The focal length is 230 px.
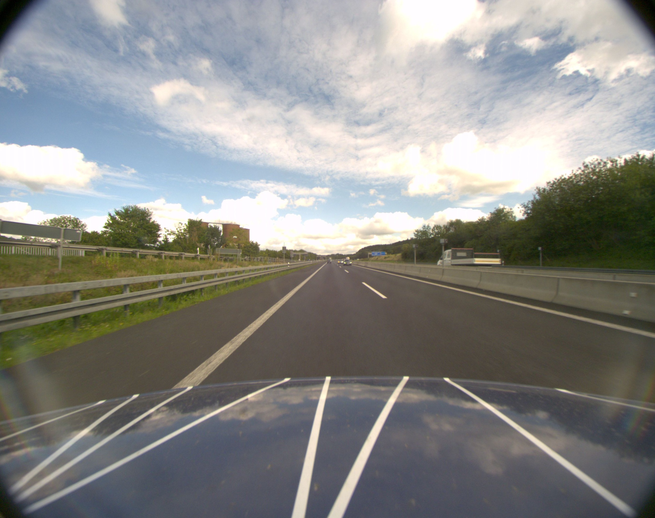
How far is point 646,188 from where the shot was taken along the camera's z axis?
21421mm

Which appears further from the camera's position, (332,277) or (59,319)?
(332,277)

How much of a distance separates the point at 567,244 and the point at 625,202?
556 cm

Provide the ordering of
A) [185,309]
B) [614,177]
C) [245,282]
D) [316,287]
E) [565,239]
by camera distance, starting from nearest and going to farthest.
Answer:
[185,309] < [316,287] < [245,282] < [614,177] < [565,239]

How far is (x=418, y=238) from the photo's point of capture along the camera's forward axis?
223 ft

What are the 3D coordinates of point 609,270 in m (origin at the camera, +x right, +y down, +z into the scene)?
(22.29, 0.66, 18.23)

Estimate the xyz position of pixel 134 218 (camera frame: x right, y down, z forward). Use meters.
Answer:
(-26.49, -5.82, 31.34)

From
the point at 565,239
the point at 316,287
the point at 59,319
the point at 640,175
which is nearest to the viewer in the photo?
the point at 59,319

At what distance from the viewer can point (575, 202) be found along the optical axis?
23078 millimetres

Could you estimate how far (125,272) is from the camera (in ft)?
39.2

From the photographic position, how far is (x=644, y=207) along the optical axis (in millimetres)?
19832

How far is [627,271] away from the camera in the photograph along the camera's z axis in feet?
56.4

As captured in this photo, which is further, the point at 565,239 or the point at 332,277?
the point at 565,239

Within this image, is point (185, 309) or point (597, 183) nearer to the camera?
point (185, 309)

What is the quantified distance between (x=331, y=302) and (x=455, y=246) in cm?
4959

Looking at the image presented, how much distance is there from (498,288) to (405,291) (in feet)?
12.1

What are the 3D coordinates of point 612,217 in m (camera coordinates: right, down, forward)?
(29.38, -4.57, 23.82)

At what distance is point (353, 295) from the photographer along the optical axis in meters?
10.4

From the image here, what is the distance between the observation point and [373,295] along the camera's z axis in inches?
403

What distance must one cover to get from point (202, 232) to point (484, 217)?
5721 cm

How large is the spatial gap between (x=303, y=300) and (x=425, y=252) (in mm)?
62332

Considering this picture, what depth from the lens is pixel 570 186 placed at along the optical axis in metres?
24.4

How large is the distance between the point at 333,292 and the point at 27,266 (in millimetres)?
12694
